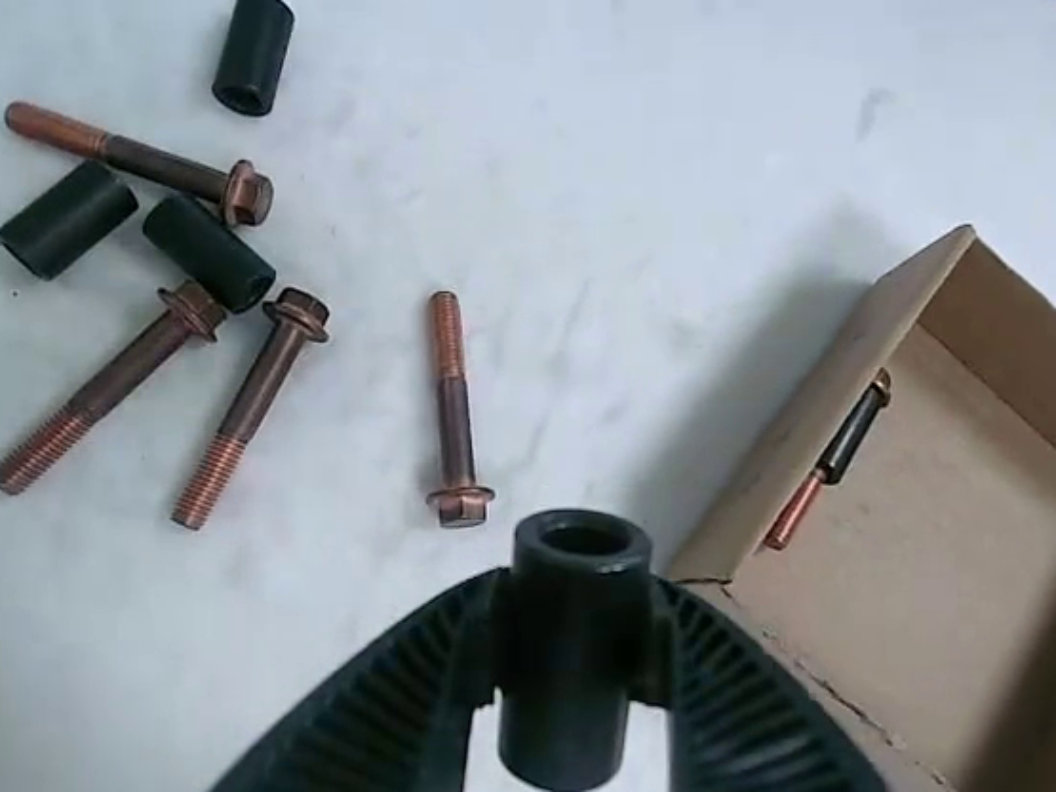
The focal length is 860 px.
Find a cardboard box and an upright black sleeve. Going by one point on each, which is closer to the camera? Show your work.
Cardboard box: at (1037, 629), depth ≈ 32.4 cm
Upright black sleeve: at (579, 673), depth ≈ 11.8 cm
Comparison: 11.8 < 32.4
Answer: upright black sleeve
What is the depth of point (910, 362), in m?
0.33
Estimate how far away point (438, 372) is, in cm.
27.0
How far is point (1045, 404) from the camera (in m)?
0.32
